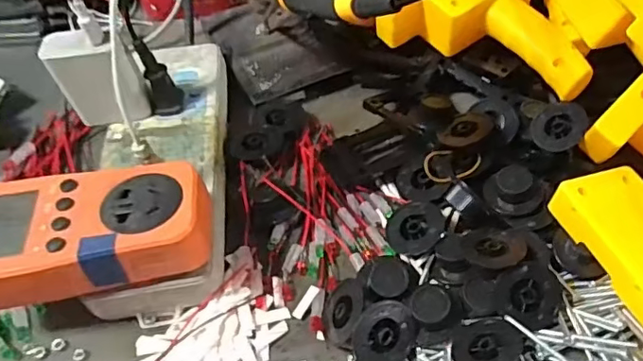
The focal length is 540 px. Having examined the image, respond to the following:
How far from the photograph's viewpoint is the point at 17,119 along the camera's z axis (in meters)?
0.51

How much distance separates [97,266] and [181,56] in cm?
23.4

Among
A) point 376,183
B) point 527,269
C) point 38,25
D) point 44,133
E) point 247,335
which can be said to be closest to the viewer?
point 527,269

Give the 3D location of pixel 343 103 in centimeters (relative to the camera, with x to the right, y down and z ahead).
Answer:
(2.1, -6.4, 47.0)

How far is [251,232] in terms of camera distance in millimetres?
377

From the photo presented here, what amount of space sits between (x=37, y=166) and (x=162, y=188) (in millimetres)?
169

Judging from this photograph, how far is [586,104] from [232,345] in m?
0.31

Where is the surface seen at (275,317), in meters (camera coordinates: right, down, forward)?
(-0.026, 0.083, 0.332)

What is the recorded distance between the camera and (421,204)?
0.36 m

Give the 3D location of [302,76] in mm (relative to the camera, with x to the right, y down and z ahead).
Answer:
(-13, -87, 480)

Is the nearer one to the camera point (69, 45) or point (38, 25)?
point (69, 45)

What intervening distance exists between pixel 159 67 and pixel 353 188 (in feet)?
0.53

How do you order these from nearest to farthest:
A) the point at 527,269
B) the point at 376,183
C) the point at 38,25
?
the point at 527,269 → the point at 376,183 → the point at 38,25

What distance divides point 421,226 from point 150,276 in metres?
0.16

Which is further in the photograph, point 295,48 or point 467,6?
point 295,48

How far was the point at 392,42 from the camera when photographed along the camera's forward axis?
461 millimetres

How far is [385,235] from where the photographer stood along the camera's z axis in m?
0.35

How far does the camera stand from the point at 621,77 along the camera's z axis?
38.5 cm

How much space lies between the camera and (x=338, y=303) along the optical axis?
31.5cm

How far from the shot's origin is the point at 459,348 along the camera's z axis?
0.29 meters

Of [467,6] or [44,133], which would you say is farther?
[44,133]

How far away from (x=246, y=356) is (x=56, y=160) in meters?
0.23

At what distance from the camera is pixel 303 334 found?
0.32m
